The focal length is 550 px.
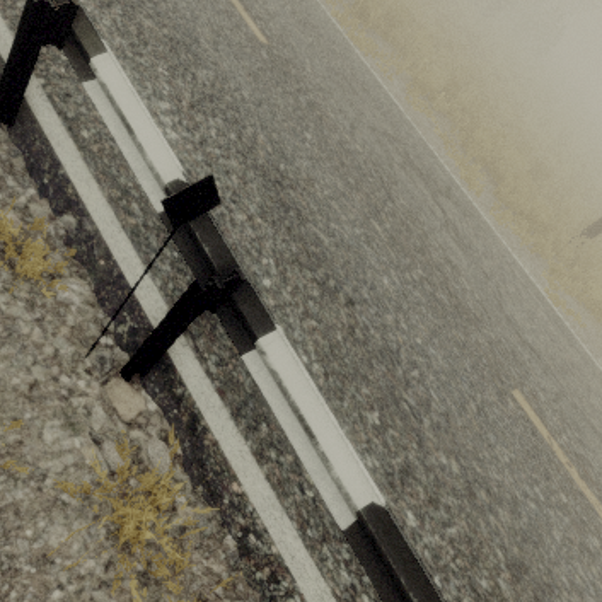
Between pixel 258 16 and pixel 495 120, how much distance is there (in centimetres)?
962

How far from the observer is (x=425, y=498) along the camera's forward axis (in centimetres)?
386

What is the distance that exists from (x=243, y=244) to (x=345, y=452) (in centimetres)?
221

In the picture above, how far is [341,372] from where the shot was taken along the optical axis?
13.6 ft

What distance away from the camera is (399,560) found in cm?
244

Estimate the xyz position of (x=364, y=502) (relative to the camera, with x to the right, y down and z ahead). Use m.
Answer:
(0.30, 0.97, 2.53)

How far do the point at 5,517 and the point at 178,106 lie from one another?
3804 millimetres

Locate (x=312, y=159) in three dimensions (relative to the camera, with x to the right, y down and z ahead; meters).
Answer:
(0.11, -1.48, 6.05)

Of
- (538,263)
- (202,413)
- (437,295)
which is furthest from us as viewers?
(538,263)

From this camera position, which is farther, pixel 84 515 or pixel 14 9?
pixel 14 9

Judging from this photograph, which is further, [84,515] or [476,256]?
[476,256]

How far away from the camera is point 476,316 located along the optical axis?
6.31 m

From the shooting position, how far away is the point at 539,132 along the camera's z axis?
19.4 m

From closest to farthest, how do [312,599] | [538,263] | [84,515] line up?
[84,515] → [312,599] → [538,263]

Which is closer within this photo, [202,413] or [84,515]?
[84,515]

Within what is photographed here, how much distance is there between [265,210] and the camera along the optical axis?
4844 mm

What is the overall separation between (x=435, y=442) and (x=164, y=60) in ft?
13.9

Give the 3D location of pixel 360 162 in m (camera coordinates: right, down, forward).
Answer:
(0.71, -1.63, 6.87)

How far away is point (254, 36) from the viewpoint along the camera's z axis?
713 cm

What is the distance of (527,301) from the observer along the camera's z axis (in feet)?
26.3

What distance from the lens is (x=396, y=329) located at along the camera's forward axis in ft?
16.3

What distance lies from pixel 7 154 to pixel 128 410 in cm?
194

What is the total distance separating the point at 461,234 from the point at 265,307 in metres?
5.64
